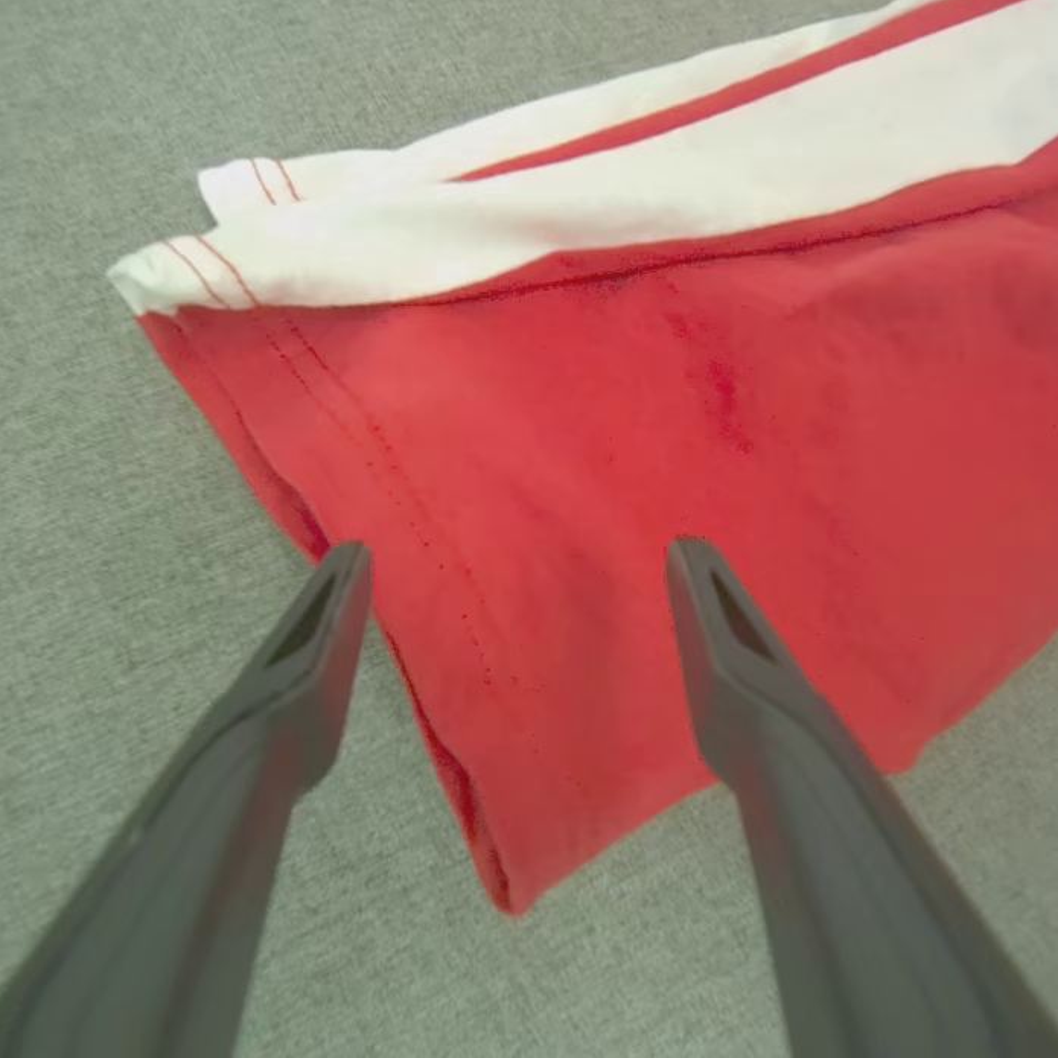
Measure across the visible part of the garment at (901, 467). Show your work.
Real size ≈ 15.9 cm
Edges: (747, 54), (985, 693)
Apparent size = √((985 − 747)² + (693 − 54)²) = 682 px
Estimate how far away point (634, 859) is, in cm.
14.8
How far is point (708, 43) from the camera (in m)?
0.205
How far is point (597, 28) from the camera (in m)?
0.200
